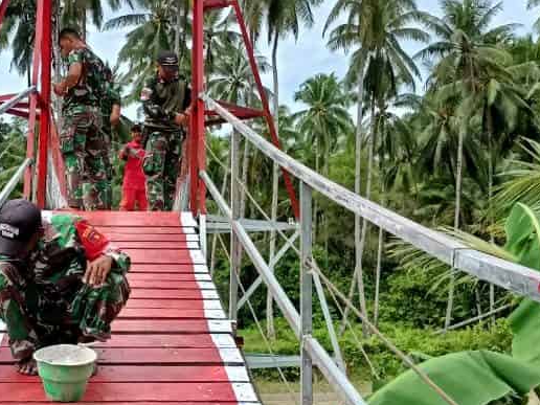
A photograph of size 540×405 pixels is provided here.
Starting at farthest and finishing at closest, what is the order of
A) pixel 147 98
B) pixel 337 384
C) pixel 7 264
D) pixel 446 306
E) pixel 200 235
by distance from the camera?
pixel 446 306
pixel 147 98
pixel 200 235
pixel 7 264
pixel 337 384

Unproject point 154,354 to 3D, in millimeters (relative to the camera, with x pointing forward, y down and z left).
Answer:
(4334, 782, 596)

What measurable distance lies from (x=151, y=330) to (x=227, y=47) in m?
33.2

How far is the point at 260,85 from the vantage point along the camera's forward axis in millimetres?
8078

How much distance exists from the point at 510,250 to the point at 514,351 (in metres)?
0.62

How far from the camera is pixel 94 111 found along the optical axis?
7.79m

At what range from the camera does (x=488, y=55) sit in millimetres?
36573

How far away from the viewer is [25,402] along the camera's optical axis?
3560mm

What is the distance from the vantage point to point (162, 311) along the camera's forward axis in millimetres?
5053

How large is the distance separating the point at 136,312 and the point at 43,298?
3.44 feet

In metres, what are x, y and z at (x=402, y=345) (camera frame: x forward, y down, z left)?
(26.99, 4.45, -4.03)

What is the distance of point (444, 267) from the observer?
25.3 metres

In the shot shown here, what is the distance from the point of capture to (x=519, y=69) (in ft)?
136

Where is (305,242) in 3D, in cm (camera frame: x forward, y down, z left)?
(299, 14, -12)

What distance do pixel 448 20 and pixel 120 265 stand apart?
34.7 m

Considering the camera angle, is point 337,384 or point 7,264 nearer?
point 337,384

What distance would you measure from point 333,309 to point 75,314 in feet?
119

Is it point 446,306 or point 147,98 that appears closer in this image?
point 147,98

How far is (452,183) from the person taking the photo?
4369cm

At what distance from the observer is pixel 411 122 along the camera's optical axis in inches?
1702

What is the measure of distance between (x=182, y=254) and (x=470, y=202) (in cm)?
3713

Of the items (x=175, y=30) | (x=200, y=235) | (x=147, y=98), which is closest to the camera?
(x=200, y=235)
